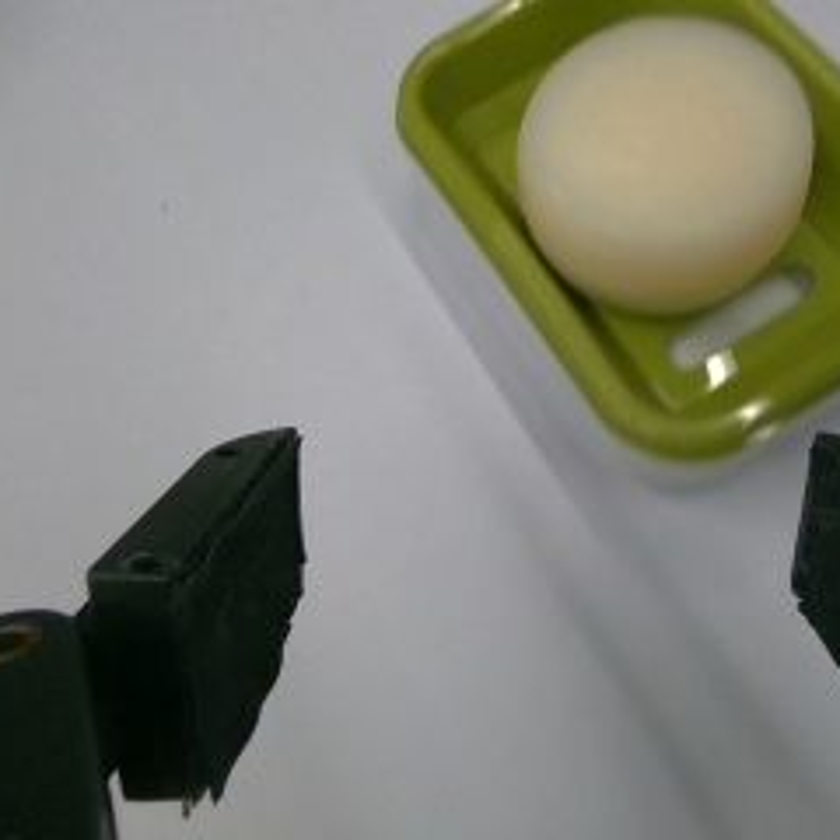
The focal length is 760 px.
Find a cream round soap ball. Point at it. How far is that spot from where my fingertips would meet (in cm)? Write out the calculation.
Where the fingertips would meet: pixel (534, 464), depth: about 11.2 cm
Cream round soap ball: pixel (663, 138), depth: about 16.4 cm
Ahead = object depth - fingertip depth = 16.4 - 11.2 = 5.2 cm
Right of the fingertips: about 3.2 cm
Down from the fingertips: about -6.7 cm
Straight-line distance = sqrt(ahead^2 + right^2 + down^2) = sqrt(5.2^2 + 3.2^2 + (-6.7)^2) = 9.1 cm
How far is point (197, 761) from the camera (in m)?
0.07
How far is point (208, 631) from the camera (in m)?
0.07
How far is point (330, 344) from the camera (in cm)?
21.2
